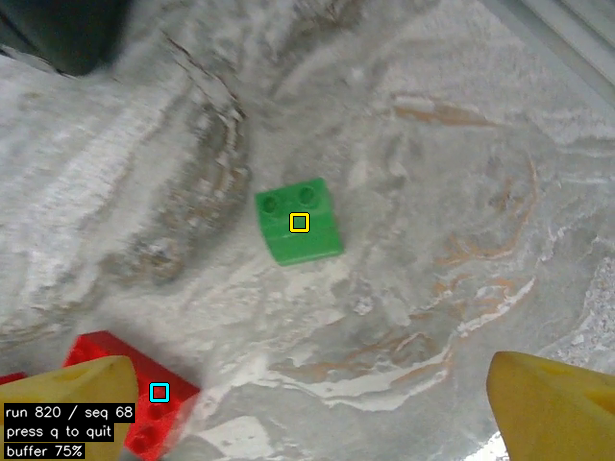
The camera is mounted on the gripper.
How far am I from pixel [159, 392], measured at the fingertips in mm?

About 110 millimetres

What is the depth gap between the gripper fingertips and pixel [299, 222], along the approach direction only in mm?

About 77 millimetres

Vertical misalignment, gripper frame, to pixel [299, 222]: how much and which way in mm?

7 millimetres up

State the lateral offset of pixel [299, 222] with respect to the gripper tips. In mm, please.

5 millimetres left

